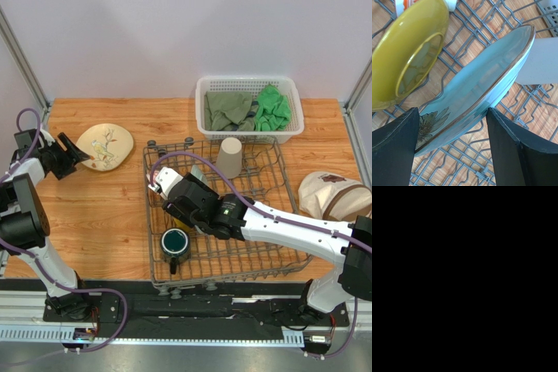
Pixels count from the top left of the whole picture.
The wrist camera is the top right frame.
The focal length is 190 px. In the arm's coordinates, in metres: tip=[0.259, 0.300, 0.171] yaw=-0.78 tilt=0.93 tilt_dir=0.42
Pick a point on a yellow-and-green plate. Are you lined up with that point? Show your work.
Yellow-and-green plate: at (405, 53)
Spot straight below the gripper: (409, 98)
Gap right in the image ≈ -0.029 m
Gap up in the image ≈ 0.051 m
Image right, in the arm's axes = (cos(yaw), sin(yaw)) = (cos(-0.78), sin(-0.78)) = (0.711, -0.703)
Image up, in the arm's axes = (-sin(yaw), cos(yaw)) = (0.703, 0.711)
Move = gap right × image right + gap up × image up = -0.029 × (0.711, -0.703) + 0.051 × (0.703, 0.711) = (0.015, 0.057) m
Target = tip + move = (0.259, 0.300) + (0.015, 0.057) = (0.274, 0.357) m
Length of the move = √(0.015² + 0.057²) = 0.059 m
Lined up (within 0.02 m)? 0.059 ≥ 0.02, so no
